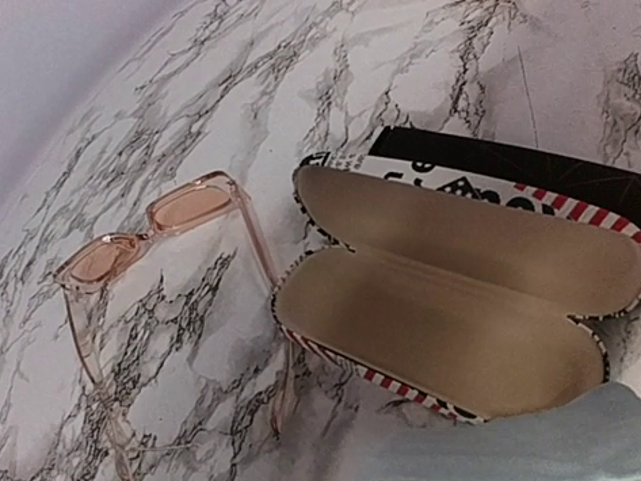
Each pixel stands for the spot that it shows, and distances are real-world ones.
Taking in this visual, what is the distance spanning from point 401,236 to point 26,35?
47.2cm

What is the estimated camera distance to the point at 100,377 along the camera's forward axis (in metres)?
0.28

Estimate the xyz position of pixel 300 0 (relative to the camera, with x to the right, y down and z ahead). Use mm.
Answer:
(-24, -236, 410)

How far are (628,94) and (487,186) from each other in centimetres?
17.3

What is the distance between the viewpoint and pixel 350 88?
1.044 ft

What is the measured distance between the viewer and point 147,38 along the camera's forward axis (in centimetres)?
49.5

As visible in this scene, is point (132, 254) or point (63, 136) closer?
point (132, 254)

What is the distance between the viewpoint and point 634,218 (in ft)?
0.56

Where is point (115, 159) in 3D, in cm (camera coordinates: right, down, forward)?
(-18.6, -7.4, 38.4)

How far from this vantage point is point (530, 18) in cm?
29.7

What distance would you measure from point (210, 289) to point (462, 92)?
0.670 ft

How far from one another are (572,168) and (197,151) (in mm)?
265

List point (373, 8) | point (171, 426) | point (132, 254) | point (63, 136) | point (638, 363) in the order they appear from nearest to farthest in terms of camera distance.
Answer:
point (638, 363)
point (171, 426)
point (132, 254)
point (373, 8)
point (63, 136)

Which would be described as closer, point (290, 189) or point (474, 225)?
point (474, 225)

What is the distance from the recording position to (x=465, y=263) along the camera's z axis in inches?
7.77

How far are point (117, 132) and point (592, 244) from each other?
0.41 meters

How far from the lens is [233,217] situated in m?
0.30

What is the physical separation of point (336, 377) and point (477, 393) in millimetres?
73

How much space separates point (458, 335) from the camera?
19.5 centimetres

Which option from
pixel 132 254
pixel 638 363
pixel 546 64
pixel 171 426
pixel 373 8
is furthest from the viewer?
pixel 373 8

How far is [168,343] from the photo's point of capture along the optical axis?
26.7 centimetres

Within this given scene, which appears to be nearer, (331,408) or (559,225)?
(559,225)

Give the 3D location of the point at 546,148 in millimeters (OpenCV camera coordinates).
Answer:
(130, -55, 240)
